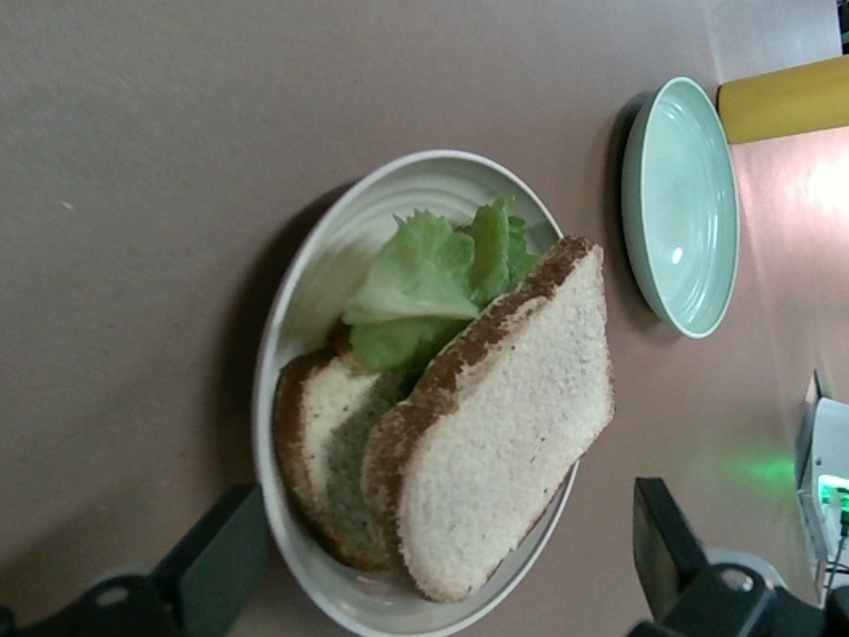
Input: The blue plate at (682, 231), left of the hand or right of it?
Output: Right.
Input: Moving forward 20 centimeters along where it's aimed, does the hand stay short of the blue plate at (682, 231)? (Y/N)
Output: Y.
